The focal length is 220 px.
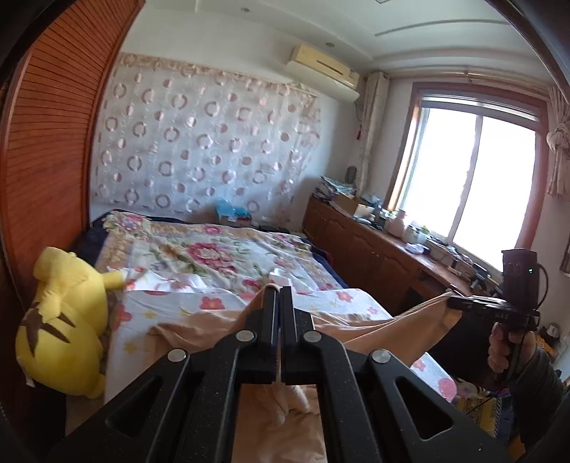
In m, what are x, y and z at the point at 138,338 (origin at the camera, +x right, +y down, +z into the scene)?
(-0.232, 0.163, 0.283)

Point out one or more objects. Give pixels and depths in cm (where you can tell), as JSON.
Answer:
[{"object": "peach-beige garment", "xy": [392, 331]}, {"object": "low wooden cabinet", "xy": [374, 264], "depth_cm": 160.4}, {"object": "yellow plush toy", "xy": [64, 328]}]

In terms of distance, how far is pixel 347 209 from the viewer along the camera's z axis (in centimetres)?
195.7

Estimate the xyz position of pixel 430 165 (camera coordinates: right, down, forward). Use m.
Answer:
(1.422, -0.696, 1.625)

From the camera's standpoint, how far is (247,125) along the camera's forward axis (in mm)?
1833

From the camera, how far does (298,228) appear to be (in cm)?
254.2

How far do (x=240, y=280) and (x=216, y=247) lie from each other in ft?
1.04

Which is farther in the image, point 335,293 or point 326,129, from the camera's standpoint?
point 326,129

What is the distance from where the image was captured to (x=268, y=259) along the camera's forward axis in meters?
1.27

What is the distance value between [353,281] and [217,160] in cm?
161.7

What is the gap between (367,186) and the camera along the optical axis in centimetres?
218.1

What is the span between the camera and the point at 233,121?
1769 mm

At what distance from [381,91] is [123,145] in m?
2.62

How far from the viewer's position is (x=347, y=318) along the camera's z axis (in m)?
0.49

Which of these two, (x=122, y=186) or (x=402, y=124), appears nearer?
(x=122, y=186)

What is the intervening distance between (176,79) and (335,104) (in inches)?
65.70

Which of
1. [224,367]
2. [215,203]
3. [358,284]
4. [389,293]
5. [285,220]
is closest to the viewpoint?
[224,367]

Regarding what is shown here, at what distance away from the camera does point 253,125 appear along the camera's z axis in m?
1.86
